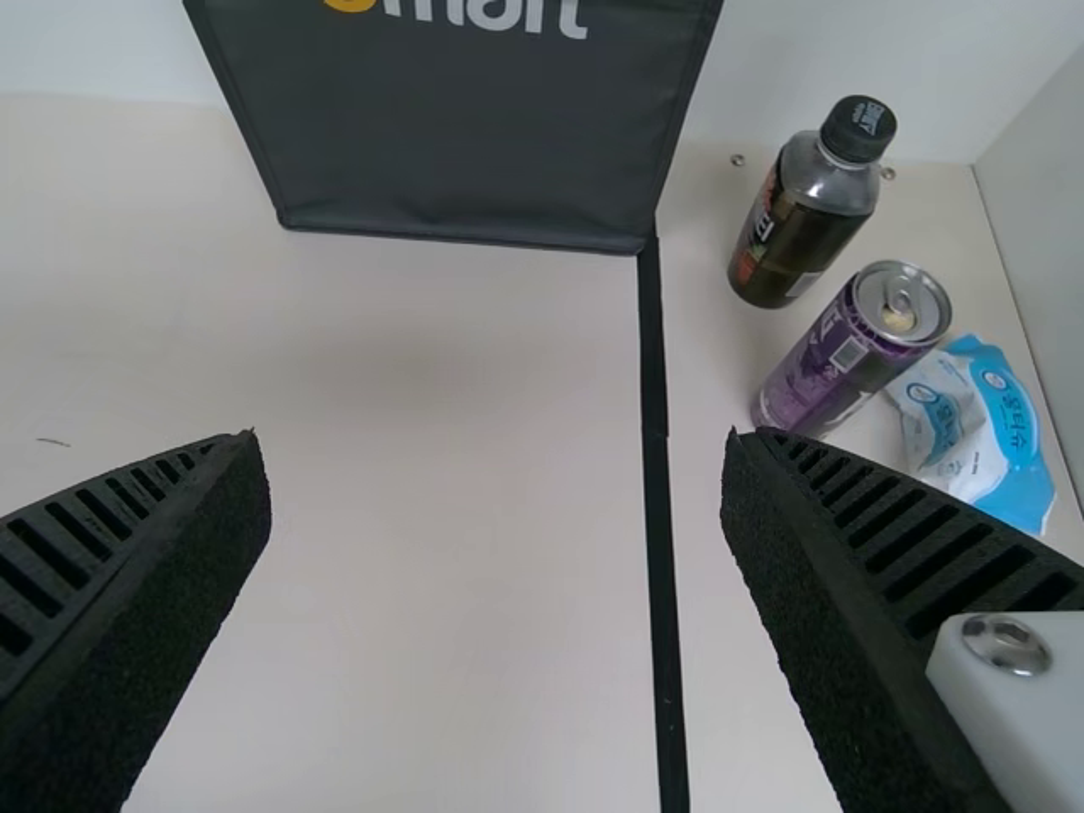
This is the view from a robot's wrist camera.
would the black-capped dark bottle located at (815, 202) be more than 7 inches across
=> no
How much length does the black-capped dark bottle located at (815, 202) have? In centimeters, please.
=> Approximately 16.3 centimeters.
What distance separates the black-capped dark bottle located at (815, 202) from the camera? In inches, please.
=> Somewhere near 16.6 inches.
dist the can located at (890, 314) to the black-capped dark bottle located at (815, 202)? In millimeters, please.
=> I'd say 106 millimeters.
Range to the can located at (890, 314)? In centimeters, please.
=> I'd say 35.3 centimeters.
